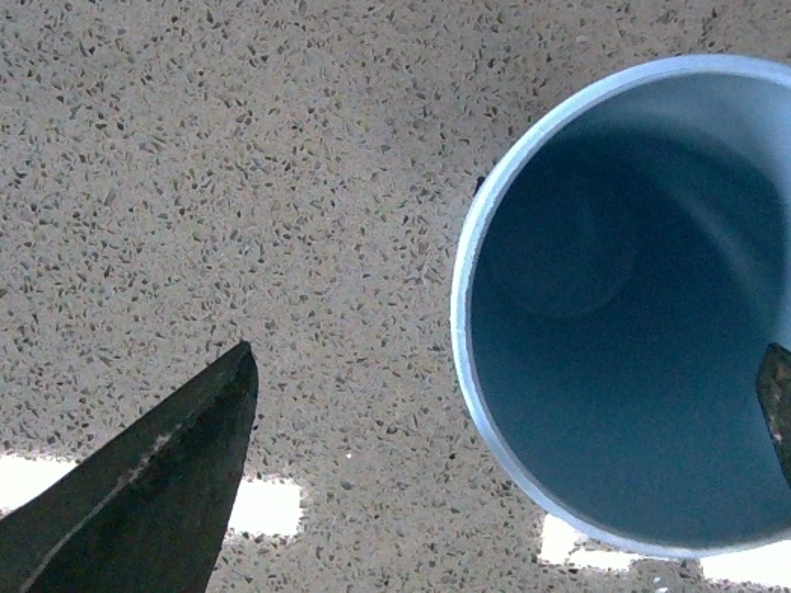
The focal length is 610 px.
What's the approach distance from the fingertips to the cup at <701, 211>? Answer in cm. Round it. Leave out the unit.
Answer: 6
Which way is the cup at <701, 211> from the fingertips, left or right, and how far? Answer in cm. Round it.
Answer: right: 6
